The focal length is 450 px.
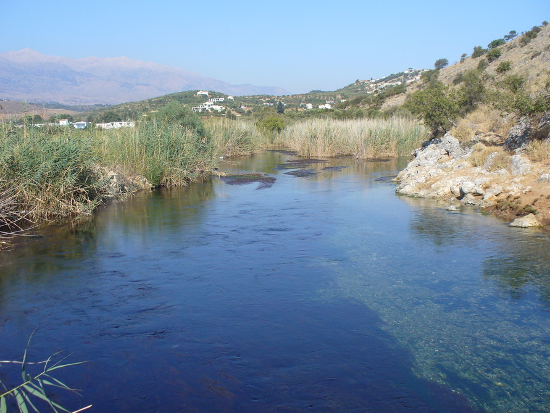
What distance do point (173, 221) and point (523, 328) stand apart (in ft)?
29.0

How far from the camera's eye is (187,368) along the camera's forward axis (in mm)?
5267

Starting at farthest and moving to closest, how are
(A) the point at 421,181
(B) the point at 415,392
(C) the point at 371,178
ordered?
(C) the point at 371,178 → (A) the point at 421,181 → (B) the point at 415,392

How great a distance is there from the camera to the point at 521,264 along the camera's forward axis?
27.0ft

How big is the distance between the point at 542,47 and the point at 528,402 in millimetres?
33930

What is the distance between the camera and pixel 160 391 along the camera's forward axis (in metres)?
4.86

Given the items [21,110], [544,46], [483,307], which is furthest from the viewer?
[544,46]

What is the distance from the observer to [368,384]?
493cm

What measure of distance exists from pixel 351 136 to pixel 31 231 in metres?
20.8

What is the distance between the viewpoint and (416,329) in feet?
19.9

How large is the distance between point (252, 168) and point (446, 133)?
10.0 meters

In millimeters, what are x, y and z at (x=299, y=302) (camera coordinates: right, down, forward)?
(372, 1475, 6997)

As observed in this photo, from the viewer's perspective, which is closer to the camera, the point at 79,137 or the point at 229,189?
the point at 79,137

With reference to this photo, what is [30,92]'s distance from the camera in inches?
1902

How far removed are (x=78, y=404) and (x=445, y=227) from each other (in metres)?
9.05

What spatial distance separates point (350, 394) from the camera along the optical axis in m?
4.76

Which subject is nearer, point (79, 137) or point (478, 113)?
point (79, 137)

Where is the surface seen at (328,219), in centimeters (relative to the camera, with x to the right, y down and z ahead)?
(144, 35, 1225)

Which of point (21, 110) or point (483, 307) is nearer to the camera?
point (483, 307)

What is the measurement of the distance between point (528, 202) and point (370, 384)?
8795mm

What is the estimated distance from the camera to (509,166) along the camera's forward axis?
43.8 ft

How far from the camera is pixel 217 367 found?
5281 millimetres

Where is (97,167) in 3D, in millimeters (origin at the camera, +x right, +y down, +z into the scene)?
(-5370, -1181, 13850)
